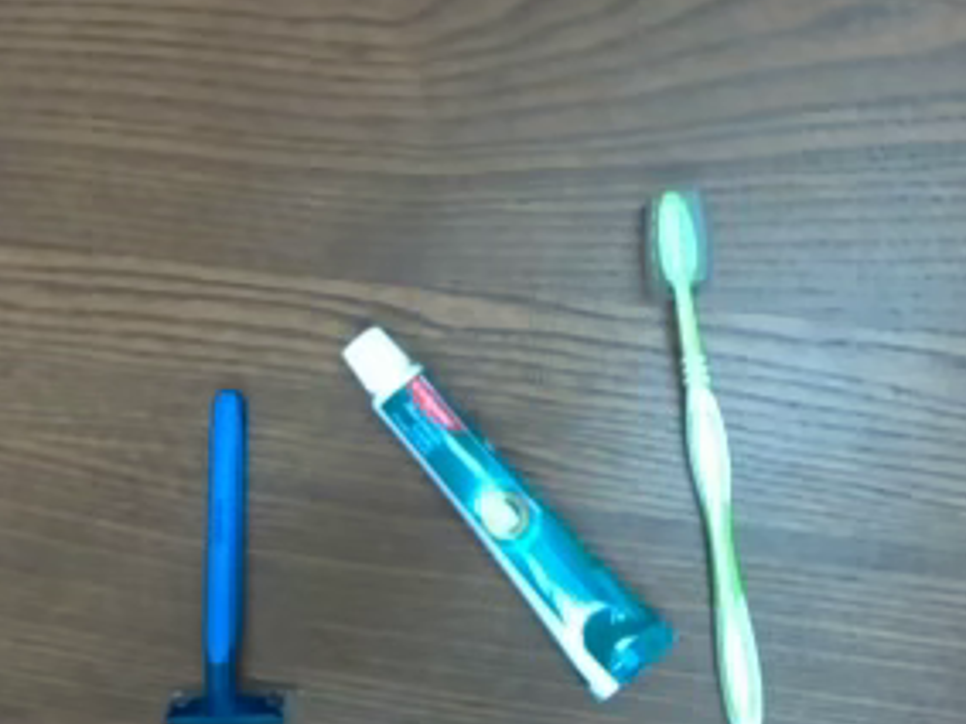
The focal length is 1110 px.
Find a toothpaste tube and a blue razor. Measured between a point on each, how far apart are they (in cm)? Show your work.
Toothpaste tube: at (609, 633), depth ≈ 36.9 cm
Blue razor: at (213, 708), depth ≈ 36.8 cm
Difference across the image ≈ 13.4 cm
Depth difference = 36.9 - 36.8 = 0.1 cm
Total distance = sqrt(difference across the image^2 + depth difference^2) = sqrt(13.4^2 + 0.1^2) = 13.4 cm
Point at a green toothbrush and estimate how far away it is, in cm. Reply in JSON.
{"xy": [677, 251], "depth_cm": 37.3}
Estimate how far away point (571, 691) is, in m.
0.376
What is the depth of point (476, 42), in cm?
40.5
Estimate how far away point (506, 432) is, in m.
0.387
